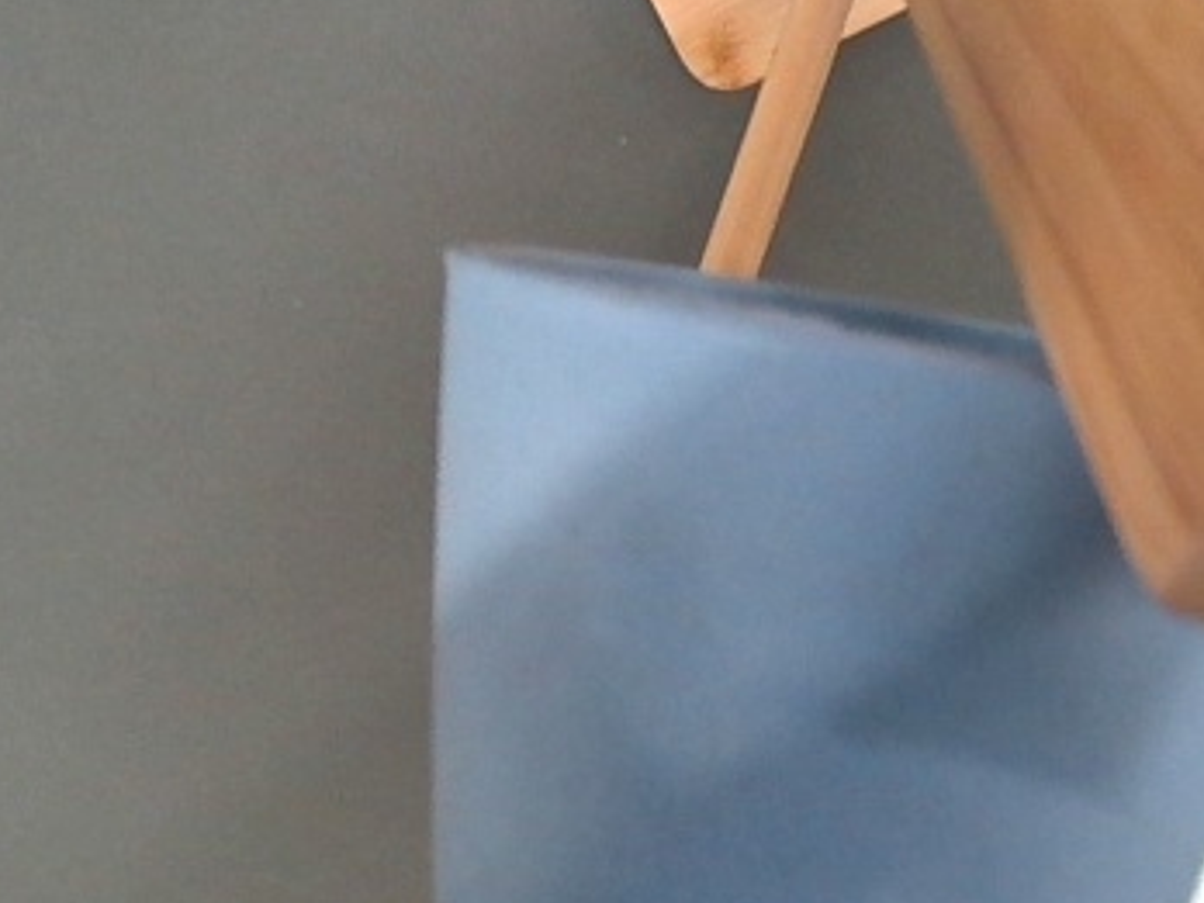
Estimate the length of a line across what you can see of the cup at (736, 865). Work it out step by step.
Actual size ≈ 6.7 cm
Opposite edges: (435, 856), (1196, 881)
Size in pixels = sqrt((1196 - 435)^2 + (881 - 856)^2) = 761 px
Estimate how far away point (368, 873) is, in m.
0.595
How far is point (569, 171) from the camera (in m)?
0.388
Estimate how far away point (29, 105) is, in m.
0.365
